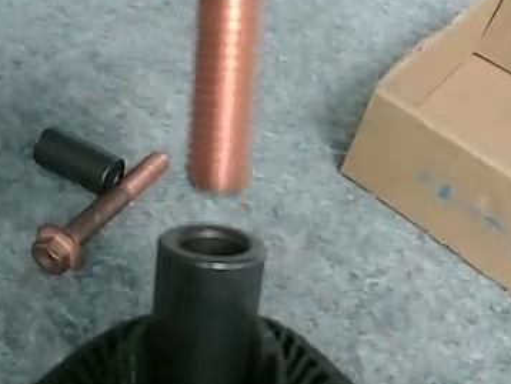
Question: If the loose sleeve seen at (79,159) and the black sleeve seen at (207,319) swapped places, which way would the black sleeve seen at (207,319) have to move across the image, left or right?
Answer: Left.

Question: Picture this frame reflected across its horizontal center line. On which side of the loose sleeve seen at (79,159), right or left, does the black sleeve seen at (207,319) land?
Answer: Right.

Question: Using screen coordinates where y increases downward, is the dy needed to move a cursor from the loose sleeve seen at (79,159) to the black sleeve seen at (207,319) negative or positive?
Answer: Positive.

